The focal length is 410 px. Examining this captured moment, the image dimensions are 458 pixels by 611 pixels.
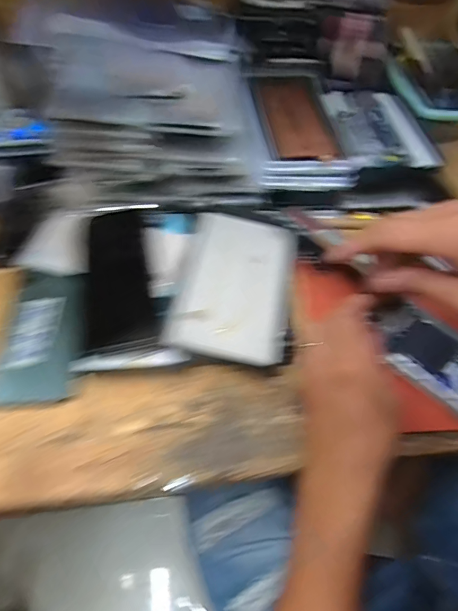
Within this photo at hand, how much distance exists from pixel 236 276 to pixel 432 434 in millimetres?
224

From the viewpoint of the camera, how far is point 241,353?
35.4cm

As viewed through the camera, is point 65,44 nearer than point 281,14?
Yes

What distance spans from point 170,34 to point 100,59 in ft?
0.28

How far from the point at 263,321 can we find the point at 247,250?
7.8 cm

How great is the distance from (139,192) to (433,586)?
500mm

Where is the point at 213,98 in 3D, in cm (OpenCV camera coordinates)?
(-1.6, -21.7, 43.0)

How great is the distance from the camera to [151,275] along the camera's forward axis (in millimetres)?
404

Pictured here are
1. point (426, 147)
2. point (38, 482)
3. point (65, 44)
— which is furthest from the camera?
point (426, 147)

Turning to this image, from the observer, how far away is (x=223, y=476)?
0.34 meters

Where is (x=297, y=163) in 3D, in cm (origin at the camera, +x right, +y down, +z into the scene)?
(7.5, -15.5, 44.9)

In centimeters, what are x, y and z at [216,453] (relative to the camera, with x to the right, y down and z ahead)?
(-1.0, 12.4, 34.5)

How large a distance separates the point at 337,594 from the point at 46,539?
0.80m

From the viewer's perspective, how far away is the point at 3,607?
812mm

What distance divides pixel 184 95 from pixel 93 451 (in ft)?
1.11

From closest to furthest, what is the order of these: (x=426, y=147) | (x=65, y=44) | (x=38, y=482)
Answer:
(x=38, y=482), (x=65, y=44), (x=426, y=147)

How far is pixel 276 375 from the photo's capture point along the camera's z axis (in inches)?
15.09

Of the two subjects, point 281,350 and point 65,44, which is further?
point 65,44

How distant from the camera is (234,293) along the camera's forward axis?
1.275 feet

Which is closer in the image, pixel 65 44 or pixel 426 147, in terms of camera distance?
pixel 65 44

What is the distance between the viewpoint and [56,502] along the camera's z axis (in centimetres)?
31.6

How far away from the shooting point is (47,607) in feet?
2.72

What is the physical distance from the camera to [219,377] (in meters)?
0.38
